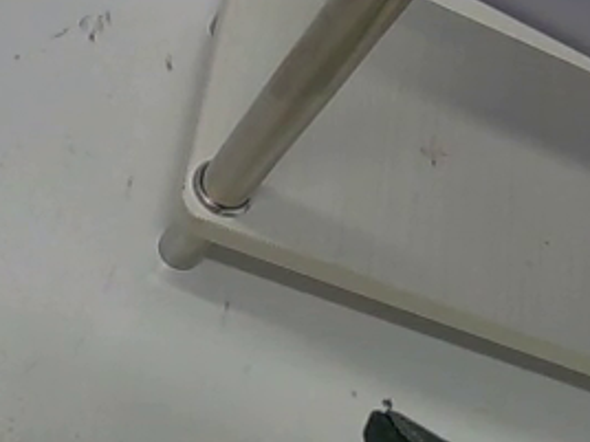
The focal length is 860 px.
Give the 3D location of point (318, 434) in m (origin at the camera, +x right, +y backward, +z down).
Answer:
(0.012, -0.451, 0.112)

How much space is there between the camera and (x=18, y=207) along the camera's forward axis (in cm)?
43.5

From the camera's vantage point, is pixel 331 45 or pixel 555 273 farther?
pixel 555 273

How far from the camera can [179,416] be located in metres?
0.422

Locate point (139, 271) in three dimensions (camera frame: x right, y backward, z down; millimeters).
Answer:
(-82, -449, 26)

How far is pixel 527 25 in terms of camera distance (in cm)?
67.9

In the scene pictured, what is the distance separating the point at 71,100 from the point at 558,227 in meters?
0.278

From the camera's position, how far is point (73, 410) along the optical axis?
399 millimetres

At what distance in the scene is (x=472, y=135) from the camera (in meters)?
0.505

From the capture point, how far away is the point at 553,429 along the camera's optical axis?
520mm

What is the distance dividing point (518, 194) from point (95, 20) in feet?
0.854

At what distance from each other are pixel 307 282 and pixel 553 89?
0.633ft

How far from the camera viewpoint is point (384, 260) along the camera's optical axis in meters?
0.438

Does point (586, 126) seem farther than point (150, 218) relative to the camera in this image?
Yes

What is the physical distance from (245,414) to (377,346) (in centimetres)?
9.4

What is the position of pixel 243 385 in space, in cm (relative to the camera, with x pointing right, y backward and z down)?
(-2.7, -44.5, 8.6)

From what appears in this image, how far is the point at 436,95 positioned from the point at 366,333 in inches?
5.44

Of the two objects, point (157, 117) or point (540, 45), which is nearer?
point (157, 117)

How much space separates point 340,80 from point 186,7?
0.239 metres

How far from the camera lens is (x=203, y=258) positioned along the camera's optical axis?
46.9 cm

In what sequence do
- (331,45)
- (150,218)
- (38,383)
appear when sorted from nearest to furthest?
(331,45) < (38,383) < (150,218)

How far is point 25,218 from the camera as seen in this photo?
1.423ft

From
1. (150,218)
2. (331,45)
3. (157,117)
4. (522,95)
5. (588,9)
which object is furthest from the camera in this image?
(588,9)
